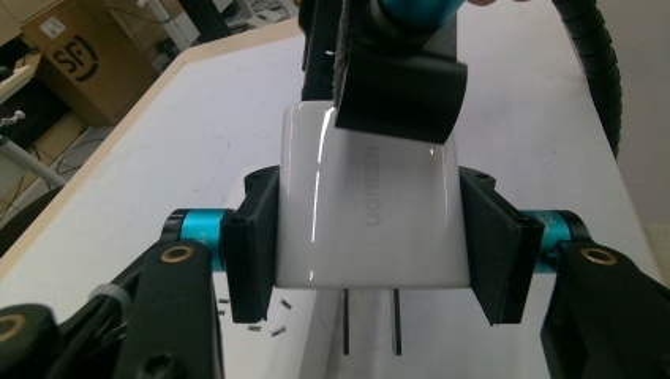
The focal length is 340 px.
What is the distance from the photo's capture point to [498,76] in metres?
0.276

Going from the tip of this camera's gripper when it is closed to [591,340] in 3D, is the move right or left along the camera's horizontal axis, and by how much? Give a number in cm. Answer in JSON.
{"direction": "right", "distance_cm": 3.0}

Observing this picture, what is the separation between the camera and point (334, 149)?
0.084m

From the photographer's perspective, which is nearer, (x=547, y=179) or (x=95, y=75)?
(x=547, y=179)

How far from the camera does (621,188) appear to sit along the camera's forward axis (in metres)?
0.185

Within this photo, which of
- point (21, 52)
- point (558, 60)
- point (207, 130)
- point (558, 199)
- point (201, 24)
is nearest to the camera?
point (558, 199)

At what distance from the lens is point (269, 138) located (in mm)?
329

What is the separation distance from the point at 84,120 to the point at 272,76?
248.2 cm

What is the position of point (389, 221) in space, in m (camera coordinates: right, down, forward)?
(0.012, 0.007, 0.078)

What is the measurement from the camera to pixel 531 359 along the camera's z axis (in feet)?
0.494

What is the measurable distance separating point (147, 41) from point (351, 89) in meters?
2.931

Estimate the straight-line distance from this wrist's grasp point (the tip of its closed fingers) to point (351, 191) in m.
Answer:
0.035

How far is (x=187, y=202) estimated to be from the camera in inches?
12.12

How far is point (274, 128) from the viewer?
337mm

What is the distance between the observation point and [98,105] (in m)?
2.107

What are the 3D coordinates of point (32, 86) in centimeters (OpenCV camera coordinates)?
(-180.4, -61.7, 202.8)

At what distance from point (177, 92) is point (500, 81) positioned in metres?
0.415

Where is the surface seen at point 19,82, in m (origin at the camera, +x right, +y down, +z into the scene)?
(-1.075, -0.364, 1.161)

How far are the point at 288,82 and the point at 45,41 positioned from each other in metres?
2.219

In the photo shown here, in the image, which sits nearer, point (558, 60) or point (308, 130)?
point (308, 130)

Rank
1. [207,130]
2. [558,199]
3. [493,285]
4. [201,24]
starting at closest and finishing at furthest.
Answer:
[493,285]
[558,199]
[207,130]
[201,24]

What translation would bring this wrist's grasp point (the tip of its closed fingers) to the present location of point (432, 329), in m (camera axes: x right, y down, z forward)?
(0.039, 0.063, 0.059)

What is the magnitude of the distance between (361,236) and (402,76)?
0.038m

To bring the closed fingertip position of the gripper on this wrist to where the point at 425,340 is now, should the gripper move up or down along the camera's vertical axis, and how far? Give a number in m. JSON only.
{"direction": "down", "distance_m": 0.068}

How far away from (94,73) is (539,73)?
2.522 m

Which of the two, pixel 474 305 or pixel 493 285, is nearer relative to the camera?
pixel 493 285

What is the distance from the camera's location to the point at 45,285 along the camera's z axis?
0.302 metres
